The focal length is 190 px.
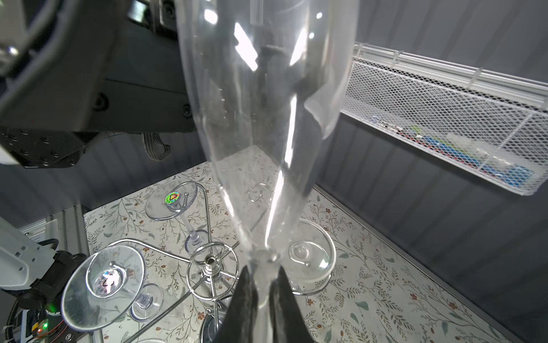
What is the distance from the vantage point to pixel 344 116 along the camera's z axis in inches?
23.74

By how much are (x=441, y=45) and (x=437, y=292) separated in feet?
1.839

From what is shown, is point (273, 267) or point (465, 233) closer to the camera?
point (273, 267)

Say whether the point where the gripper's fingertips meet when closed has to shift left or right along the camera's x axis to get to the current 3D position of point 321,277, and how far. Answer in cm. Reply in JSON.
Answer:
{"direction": "right", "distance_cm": 5.7}

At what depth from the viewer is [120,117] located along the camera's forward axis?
0.287 feet

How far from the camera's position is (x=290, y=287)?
7.6 centimetres

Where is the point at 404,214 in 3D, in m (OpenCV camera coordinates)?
(0.419, 0.131, 0.570)

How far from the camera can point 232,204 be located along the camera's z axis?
96 mm

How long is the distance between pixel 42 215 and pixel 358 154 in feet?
3.345

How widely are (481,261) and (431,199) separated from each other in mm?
166

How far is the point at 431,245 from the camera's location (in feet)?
1.777

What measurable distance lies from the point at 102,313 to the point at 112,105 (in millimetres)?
203

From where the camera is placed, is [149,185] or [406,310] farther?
[149,185]

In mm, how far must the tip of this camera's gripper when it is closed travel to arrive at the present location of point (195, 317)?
473

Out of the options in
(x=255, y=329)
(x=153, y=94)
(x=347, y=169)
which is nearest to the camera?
(x=255, y=329)

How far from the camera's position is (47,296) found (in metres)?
0.380

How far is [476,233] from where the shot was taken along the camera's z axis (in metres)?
0.453

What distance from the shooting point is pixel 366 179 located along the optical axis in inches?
24.66

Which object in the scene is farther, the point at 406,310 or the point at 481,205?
the point at 406,310

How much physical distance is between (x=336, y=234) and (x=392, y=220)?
181mm

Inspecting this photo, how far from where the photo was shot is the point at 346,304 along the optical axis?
0.478 meters

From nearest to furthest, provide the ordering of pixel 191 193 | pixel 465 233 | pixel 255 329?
pixel 255 329, pixel 191 193, pixel 465 233

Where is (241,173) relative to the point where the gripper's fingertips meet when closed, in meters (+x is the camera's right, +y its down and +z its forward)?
(-0.010, -0.048, 0.001)

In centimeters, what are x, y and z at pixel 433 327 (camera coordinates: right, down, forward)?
(40.1, 35.3, 45.3)

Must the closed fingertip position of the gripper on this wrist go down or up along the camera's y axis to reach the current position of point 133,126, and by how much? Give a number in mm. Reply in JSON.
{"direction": "up", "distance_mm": 69}

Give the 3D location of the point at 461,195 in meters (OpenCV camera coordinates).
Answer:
(0.463, 0.061, 0.448)

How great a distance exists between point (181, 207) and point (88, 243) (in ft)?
1.707
